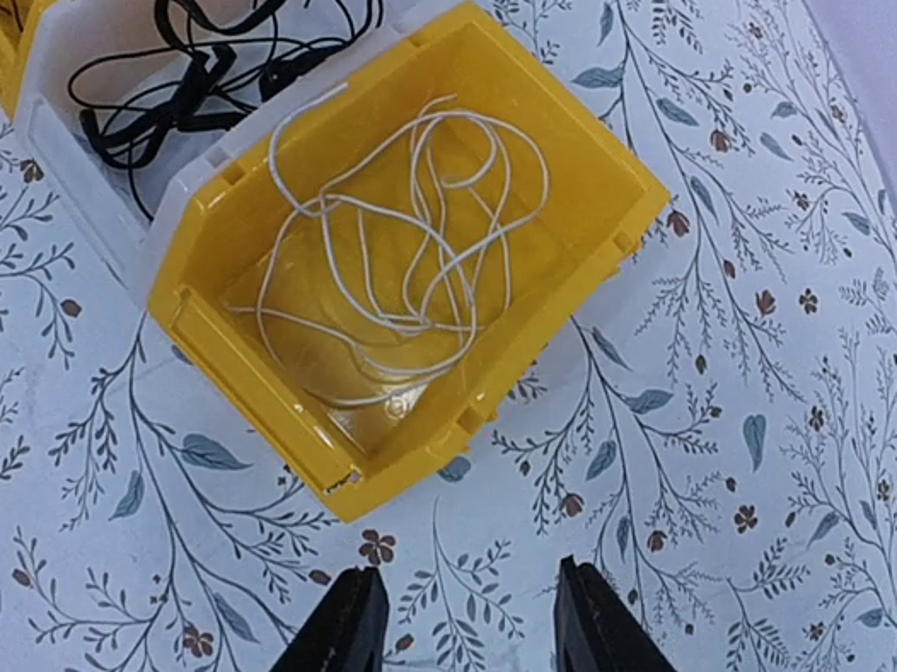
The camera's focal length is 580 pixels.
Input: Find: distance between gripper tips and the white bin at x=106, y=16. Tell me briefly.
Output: Roughly 0.261 metres.
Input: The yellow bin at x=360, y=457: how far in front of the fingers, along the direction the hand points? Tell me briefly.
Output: Roughly 0.103 metres.
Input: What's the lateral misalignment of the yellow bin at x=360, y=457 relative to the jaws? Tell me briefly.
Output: 0.038 metres to the left or so.
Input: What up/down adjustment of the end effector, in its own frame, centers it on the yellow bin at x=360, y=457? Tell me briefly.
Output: The gripper should go 0.059 metres down.
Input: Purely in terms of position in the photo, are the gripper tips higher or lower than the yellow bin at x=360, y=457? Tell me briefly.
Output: In the photo, the gripper tips appear lower than the yellow bin at x=360, y=457.
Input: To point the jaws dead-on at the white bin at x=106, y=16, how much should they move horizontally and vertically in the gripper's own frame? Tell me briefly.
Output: You'd move 0.157 metres to the left and 0.111 metres up.
